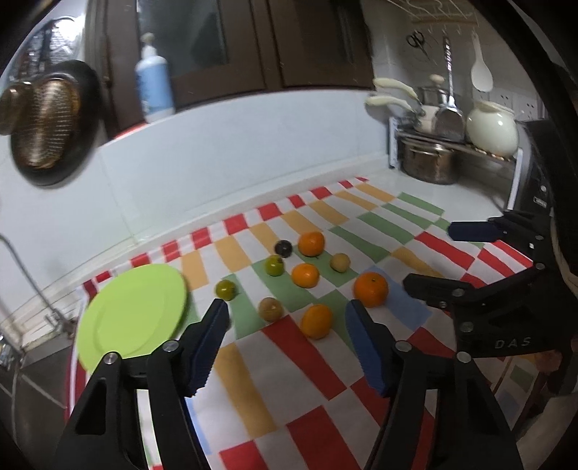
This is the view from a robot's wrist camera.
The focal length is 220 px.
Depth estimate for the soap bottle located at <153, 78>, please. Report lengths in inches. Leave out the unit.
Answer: 9.7
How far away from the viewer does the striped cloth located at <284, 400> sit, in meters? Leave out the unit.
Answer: 0.164
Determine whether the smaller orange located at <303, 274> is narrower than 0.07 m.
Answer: yep
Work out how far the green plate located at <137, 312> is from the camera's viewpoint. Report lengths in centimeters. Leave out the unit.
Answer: 26.4
